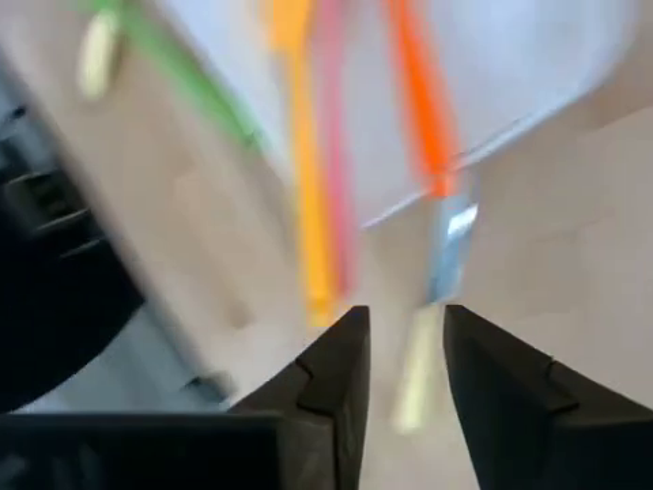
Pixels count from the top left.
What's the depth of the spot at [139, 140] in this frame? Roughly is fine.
36 cm.

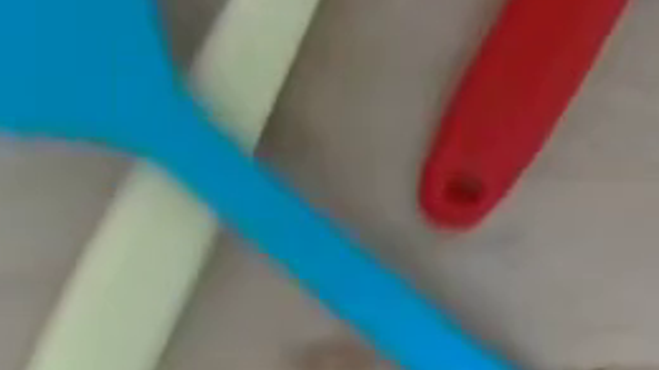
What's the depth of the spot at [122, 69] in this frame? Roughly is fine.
12 cm.

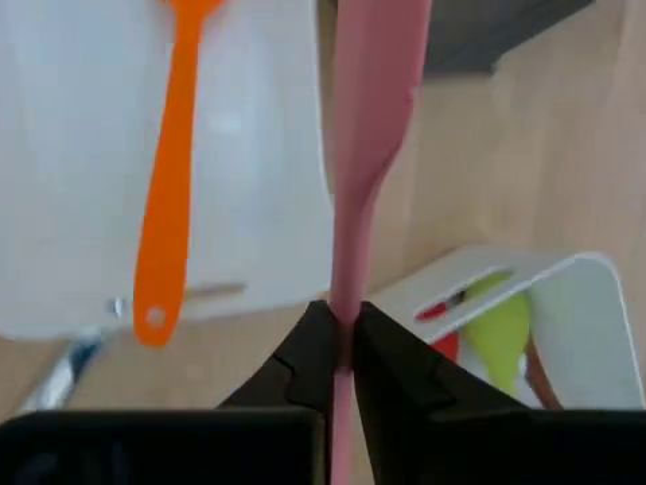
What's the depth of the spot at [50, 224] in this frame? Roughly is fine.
20 cm.

